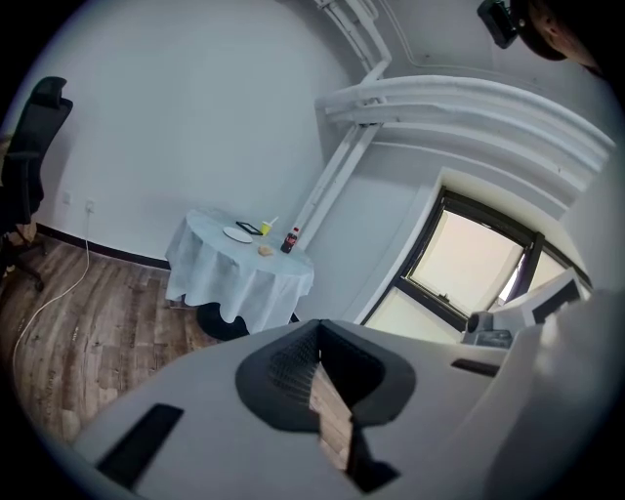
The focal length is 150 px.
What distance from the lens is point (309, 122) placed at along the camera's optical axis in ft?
3.80

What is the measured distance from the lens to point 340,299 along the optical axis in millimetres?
1080

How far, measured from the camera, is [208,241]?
0.47 meters

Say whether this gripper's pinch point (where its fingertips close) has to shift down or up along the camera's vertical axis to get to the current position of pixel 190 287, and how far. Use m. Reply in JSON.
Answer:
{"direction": "down", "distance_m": 0.097}

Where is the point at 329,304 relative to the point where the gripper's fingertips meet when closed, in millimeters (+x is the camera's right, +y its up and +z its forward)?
(119, -394, 1016)

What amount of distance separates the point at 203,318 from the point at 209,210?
0.73 m

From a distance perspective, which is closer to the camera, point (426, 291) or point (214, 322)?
point (214, 322)

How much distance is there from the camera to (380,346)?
6.4 centimetres

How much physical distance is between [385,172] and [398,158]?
17.2cm

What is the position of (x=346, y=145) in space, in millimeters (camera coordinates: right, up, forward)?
(284, 903, 1122)

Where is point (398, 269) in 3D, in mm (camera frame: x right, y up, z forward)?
(669, -165, 1059)

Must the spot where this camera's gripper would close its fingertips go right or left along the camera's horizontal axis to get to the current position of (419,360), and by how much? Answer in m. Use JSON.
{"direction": "right", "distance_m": 0.037}

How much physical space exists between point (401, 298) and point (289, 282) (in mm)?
982

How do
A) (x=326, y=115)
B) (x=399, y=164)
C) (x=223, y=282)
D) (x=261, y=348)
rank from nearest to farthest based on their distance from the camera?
(x=261, y=348), (x=223, y=282), (x=399, y=164), (x=326, y=115)

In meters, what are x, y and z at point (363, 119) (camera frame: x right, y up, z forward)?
(0.420, 1.079, 0.970)

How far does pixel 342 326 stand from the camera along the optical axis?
0.09 metres

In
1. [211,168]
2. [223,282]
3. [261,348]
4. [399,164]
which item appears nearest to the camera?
[261,348]

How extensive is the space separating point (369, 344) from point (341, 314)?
43.09 inches

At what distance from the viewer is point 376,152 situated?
115.8 cm

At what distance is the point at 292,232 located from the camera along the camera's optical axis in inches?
33.52

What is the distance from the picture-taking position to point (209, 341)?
0.75 meters

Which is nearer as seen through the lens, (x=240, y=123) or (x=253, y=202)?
(x=240, y=123)

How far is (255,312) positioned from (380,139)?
1694 millimetres

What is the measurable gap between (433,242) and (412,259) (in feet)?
1.13

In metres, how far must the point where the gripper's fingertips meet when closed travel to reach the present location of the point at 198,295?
0.58

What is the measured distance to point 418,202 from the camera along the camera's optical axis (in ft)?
2.81
